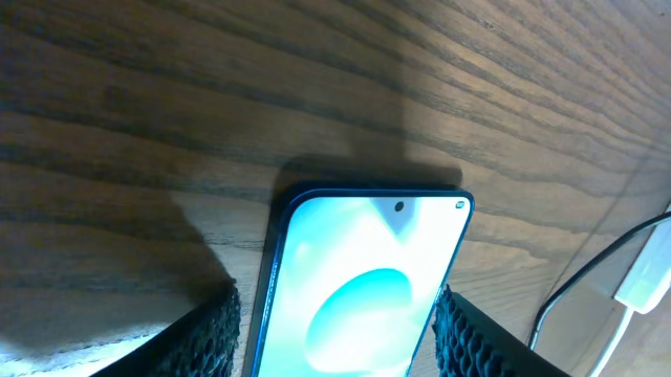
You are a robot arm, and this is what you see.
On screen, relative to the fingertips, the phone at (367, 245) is higher.
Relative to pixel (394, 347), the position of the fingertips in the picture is higher.
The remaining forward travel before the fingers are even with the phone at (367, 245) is 0.015 meters.
